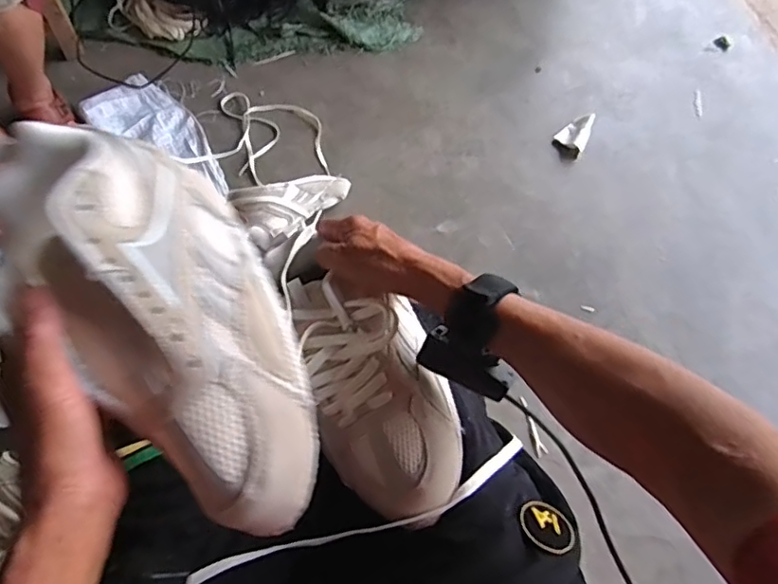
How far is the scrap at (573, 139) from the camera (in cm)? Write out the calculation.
Endpoints: (556, 149), (595, 115)
True size ≈ 12.1 cm
Size in pixels = sqrt((595 - 556)^2 + (149 - 115)^2) = 52 px
Focal length ≈ 570 px
Distance = focal length * true size / size in pixels = 570 * 12.1 / 52 = 132.6 cm
